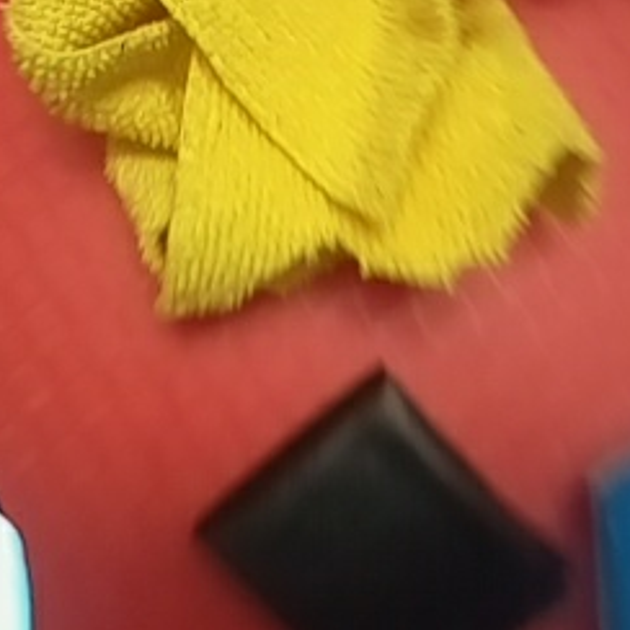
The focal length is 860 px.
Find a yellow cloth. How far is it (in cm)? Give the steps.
Pixel: (316, 89)
Opposite edges: (45, 101), (528, 46)
Size in pixels = √((528 − 45)² + (101 − 46)²) = 486 px
Actual size ≈ 8.3 cm
Distance from the camera = focal length × actual size ÷ size in pixels = 860 × 8.3 ÷ 486 = 14.7 cm
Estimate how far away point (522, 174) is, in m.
0.13
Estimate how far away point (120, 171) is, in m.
0.16
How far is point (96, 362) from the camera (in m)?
0.17
